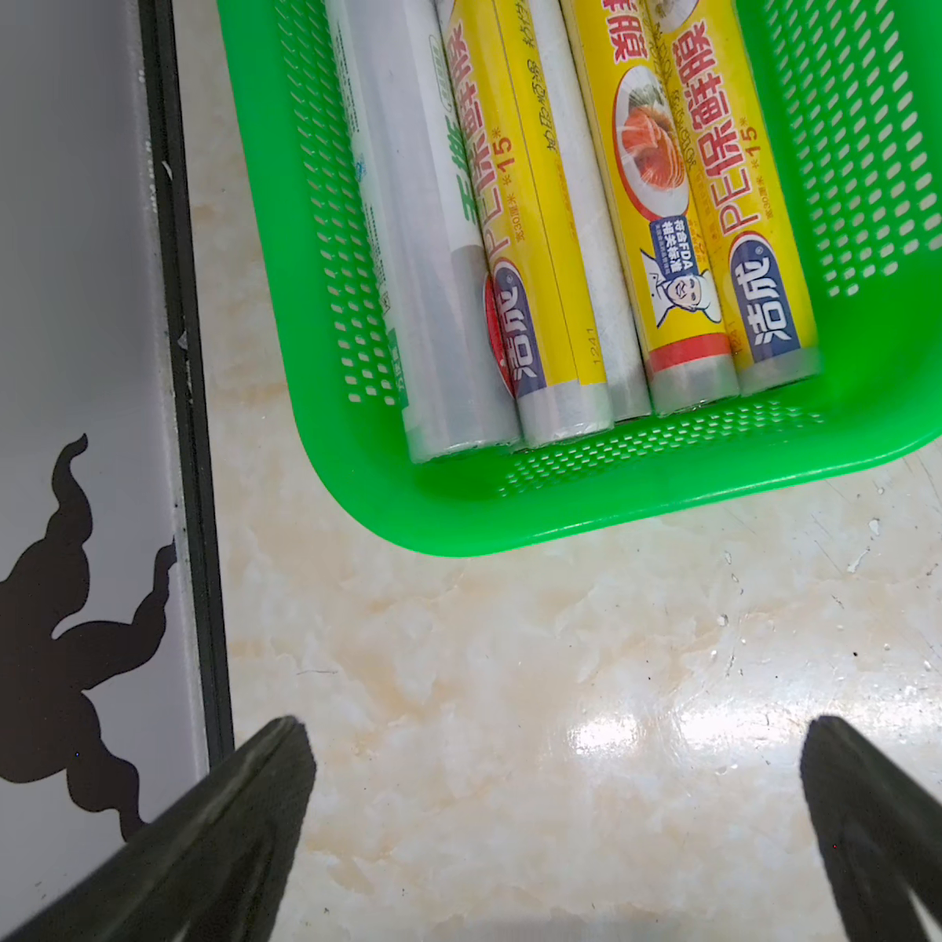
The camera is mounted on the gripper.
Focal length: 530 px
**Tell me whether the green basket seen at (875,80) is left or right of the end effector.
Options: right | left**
right

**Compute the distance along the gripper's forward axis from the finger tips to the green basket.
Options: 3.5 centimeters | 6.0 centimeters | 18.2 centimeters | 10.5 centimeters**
18.2 centimeters

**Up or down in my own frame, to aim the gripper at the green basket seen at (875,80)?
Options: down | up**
up

